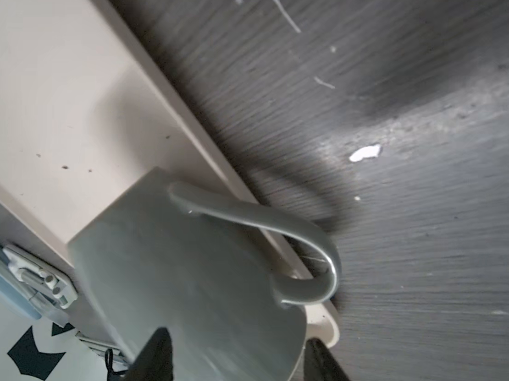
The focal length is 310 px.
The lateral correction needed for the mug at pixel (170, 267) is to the left.
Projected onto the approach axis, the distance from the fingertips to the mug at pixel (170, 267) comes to 0.032 m.
